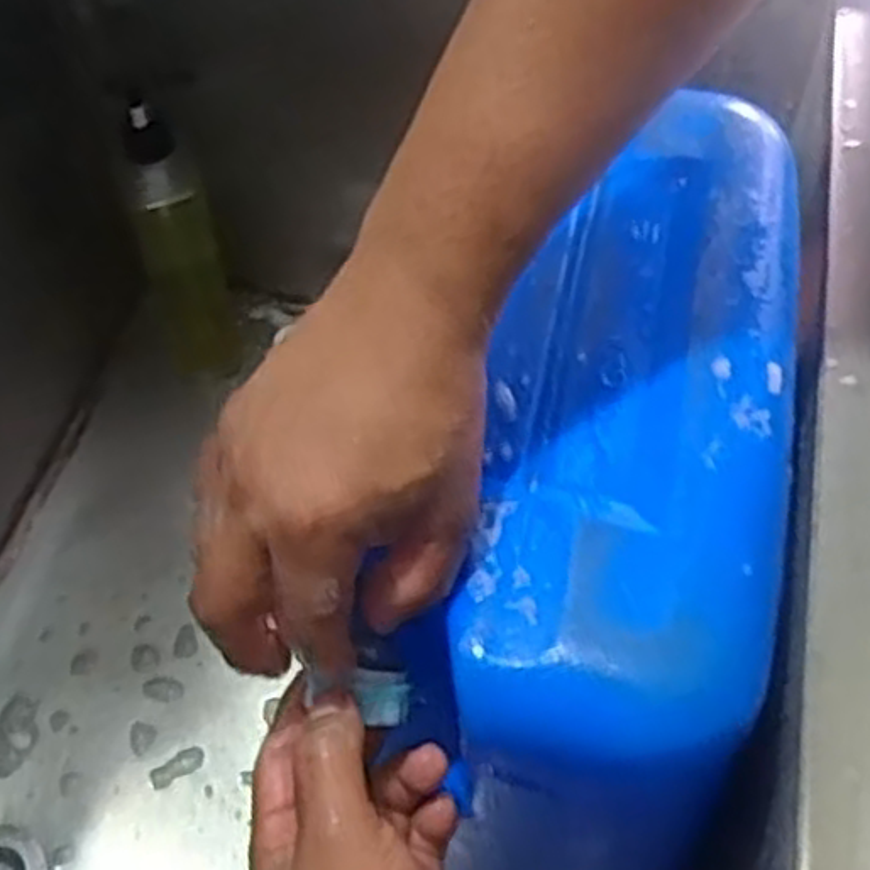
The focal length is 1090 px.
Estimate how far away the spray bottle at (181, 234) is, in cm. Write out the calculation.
Endpoints: (135, 93), (216, 376)
Physical span ≈ 23.4 cm
Span in the image = √((216 − 135)² + (376 − 93)²) = 294 px
Depth = focal length × physical span / span in the image = 1090 × 23.4 / 294 = 86.8 cm
